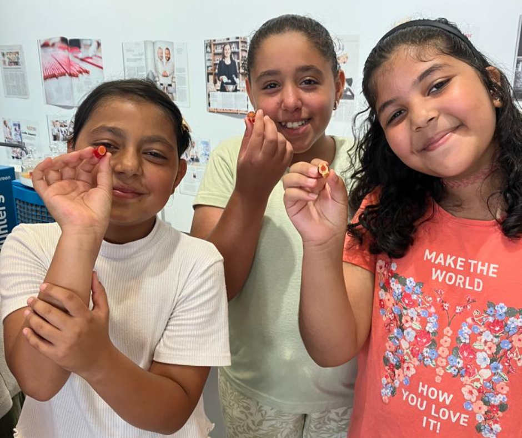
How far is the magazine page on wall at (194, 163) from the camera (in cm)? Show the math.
Edge pixels: (202, 139), (184, 195)
Real size ≈ 25.8 cm
Apparent size = √((202 - 184)² + (195 - 139)²) = 59 px
Focal length ≈ 450 px
Depth = focal length × real size / apparent size = 450 × 25.8 / 59 = 196.8 cm
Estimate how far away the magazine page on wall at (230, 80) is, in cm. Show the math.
Edge pixels: (225, 38), (229, 114)
Real size ≈ 30.6 cm
Apparent size = √((229 - 225)² + (114 - 38)²) = 76 px
Depth = focal length × real size / apparent size = 450 × 30.6 / 76 = 181.2 cm
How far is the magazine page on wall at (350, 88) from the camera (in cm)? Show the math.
Edge pixels: (348, 34), (342, 135)
Real size ≈ 35.6 cm
Apparent size = √((348 - 342)² + (135 - 34)²) = 101 px
Depth = focal length × real size / apparent size = 450 × 35.6 / 101 = 158.6 cm
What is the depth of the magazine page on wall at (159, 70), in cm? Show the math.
Edge pixels: (123, 74), (188, 74)
Real size ≈ 28.0 cm
Apparent size = 188 - 123 = 65 px
Depth = focal length × real size / apparent size = 450 × 28.0 / 65 = 193.8 cm
